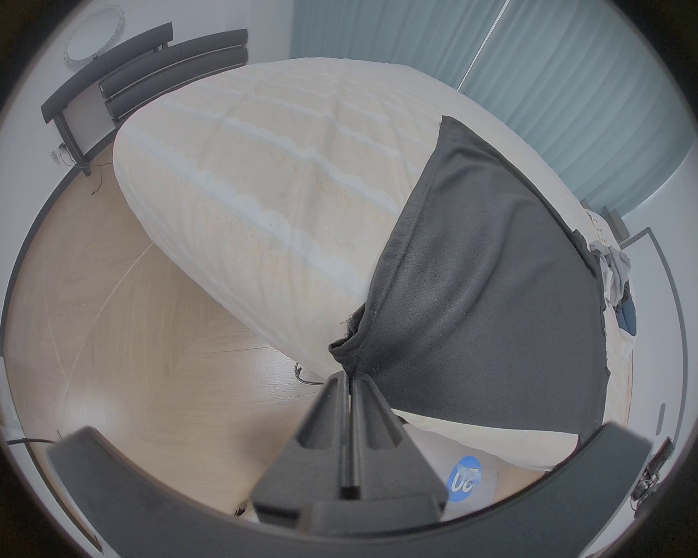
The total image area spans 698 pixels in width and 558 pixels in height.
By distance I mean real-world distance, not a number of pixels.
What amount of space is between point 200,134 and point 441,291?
0.269 metres

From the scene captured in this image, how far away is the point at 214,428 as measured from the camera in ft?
1.051

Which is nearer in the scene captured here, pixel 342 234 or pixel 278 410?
pixel 342 234

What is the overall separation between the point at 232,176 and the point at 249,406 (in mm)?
478

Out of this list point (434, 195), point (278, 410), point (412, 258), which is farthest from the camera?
point (278, 410)

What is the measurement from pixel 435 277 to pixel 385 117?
24.8 cm

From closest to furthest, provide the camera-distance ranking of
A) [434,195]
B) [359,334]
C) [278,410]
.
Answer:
1. [359,334]
2. [434,195]
3. [278,410]

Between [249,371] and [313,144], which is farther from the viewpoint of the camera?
[249,371]

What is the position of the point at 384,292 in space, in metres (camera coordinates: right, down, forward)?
(0.021, 0.008, 0.112)

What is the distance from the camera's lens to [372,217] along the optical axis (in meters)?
0.138

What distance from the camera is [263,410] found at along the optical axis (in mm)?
370

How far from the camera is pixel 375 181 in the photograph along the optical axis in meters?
0.154

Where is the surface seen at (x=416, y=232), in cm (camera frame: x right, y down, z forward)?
(5.0, -3.4, 13.0)

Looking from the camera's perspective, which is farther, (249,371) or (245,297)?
(249,371)

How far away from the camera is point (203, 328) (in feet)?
1.318

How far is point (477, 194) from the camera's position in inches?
6.34

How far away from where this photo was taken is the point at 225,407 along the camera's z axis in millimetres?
347

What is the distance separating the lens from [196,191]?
0.116 metres

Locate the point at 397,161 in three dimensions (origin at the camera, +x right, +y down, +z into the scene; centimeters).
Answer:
(5.2, -12.4, 17.4)

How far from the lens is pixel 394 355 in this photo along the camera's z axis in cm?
10.9

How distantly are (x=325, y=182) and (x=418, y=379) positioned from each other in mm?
159

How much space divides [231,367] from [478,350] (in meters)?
0.495

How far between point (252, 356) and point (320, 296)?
16.17 inches
